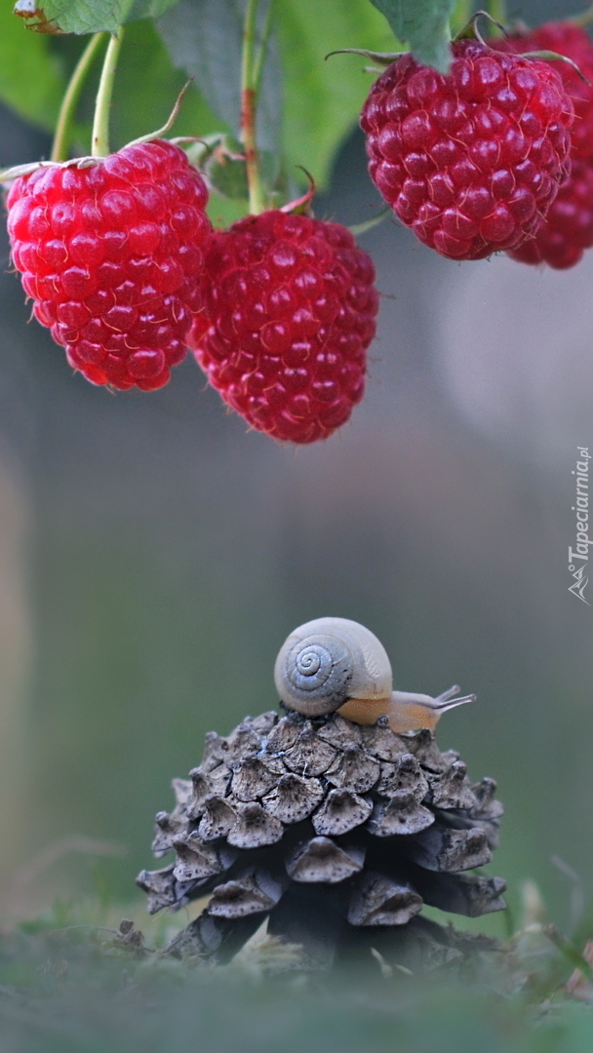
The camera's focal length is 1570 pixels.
Tell me how wide the snail shell is.
Answer:
0.5 inches.
Please, the length of the pine cone at <327, 838>?
Answer:
1.4 inches.
the raspberry at <115, 258>, width
Answer:
0.8 inches.
Give the 3D distance separating the raspberry at <115, 258> and the green stem at <74, 97>.
Answer:
0.9 inches.
